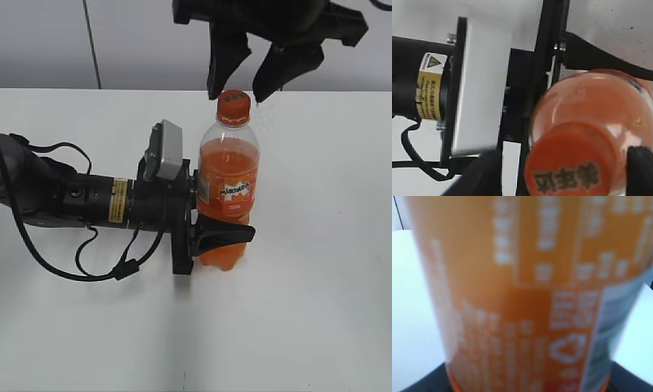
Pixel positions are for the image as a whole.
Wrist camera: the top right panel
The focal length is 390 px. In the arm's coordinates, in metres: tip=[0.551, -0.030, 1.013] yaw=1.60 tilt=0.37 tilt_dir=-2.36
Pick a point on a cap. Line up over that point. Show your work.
Cap: pixel (568, 174)
Spot straight below the gripper: (564, 177)
Error right in the image ≈ 0.002 m
Error up in the image ≈ 0.001 m
Image right, in the arm's axes = (cos(yaw), sin(yaw)) = (cos(1.60), sin(1.60)) = (-0.029, 1.000)
Image up, in the arm's axes = (-sin(yaw), cos(yaw)) = (-1.000, -0.029)
Move = error right × image right + error up × image up = 0.002 × (-0.029, 1.000) + 0.001 × (-1.000, -0.029) = (-0.001, 0.002) m
Goal = tip + move = (0.551, -0.030) + (-0.001, 0.002) = (0.550, -0.028) m
Distance to move = √((-0.001)² + 0.002²) = 0.002 m
Lined up already (within 0.02 m)? 0.002 < 0.02, so yes
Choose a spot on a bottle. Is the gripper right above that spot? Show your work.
Bottle: pixel (622, 106)
Spot straight below the gripper: (564, 177)
Error right in the image ≈ 0.014 m
Error up in the image ≈ 0.016 m
Image right, in the arm's axes = (cos(yaw), sin(yaw)) = (cos(1.60), sin(1.60)) = (-0.029, 1.000)
Image up, in the arm's axes = (-sin(yaw), cos(yaw)) = (-1.000, -0.029)
Move = error right × image right + error up × image up = 0.014 × (-0.029, 1.000) + 0.016 × (-1.000, -0.029) = (-0.016, 0.014) m
Goal = tip + move = (0.551, -0.030) + (-0.016, 0.014) = (0.535, -0.016) m
Distance to move = √((-0.016)² + 0.014²) = 0.021 m
Lined up (within 0.02 m)? 0.021 ≥ 0.02, so no
